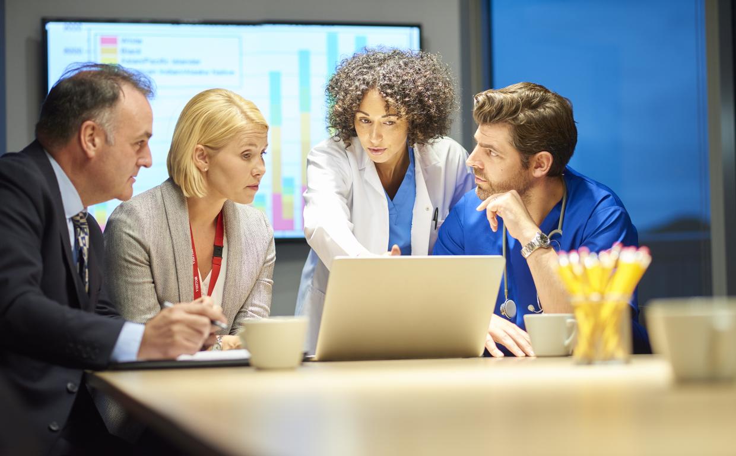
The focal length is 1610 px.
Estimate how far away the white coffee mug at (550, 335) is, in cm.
318.7
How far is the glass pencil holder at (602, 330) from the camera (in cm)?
287.7
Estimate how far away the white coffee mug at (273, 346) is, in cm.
300.2
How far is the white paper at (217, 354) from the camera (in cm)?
318.9
